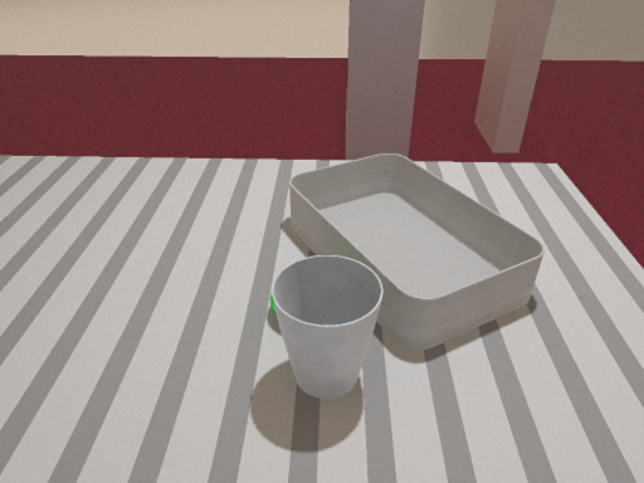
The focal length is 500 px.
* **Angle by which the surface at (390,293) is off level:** 90°
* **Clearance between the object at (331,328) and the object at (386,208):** 3.8 centimetres
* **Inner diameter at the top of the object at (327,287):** 8.5 centimetres
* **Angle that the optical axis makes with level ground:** 34°
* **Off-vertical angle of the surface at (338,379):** 10°
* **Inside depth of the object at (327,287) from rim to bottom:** 9.8 centimetres
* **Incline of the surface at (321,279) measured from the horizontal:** 82°
